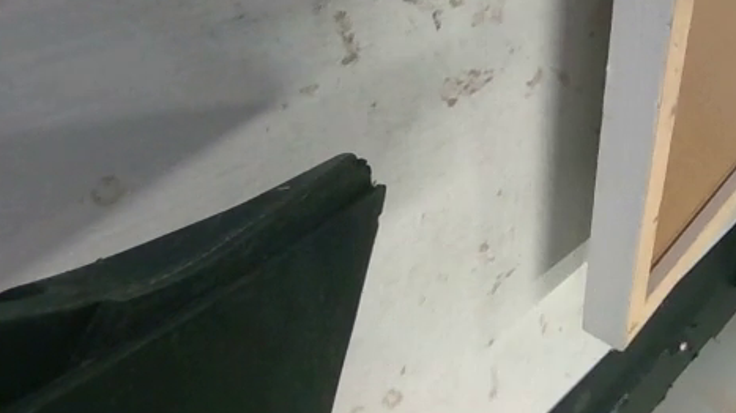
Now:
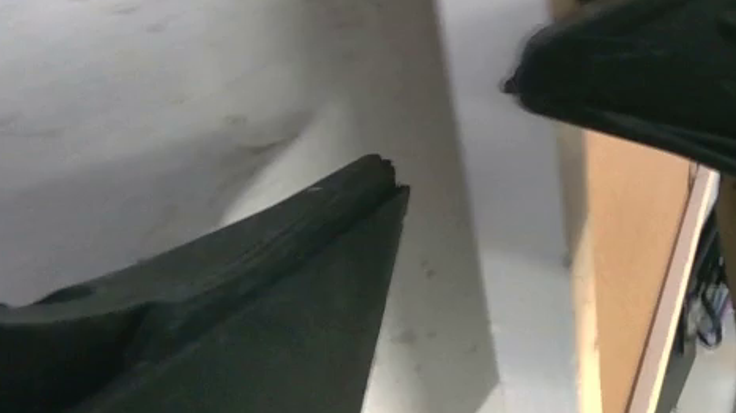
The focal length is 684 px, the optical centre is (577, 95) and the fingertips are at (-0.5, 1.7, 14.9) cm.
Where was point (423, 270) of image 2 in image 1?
[588, 31]
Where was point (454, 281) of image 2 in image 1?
[601, 38]
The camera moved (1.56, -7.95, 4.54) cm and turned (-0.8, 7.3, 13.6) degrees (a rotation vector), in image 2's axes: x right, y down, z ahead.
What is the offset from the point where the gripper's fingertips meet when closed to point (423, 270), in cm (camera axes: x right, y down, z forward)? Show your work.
Same point in image 1: (588, 31)
Lens distortion: small
Corrected for the turn = (588, 31) rotated by (0.8, -7.3, -13.6) degrees = (485, 30)
Parallax in y = 30 - 270 = -240 px
Pixels from centre = 30 - 95 = -65 px
Depth = (focal length * move down - pixels from centre * move ahead) / parallax = (684 * (-7.95) - (-65) * 4.54) / (-240) = (-5437.8 - (-295.1)) / (-240) = -5142.7 / (-240) = 21.4 cm
Right of the camera = (x - centre x) * depth / focal length = (423 - 577) * 21.4 / 684 = -4.8 cm
Down from the camera = (y - centre y) * depth / focal length = (270 - 95) * 21.4 / 684 = 5.5 cm
Offset = (right, down, depth) - fingertips = (-4.8, 5.5, 21.4) - (-0.5, 1.7, 14.9) = (-4.3, 3.8, 6.5) cm
Between the fingers? no
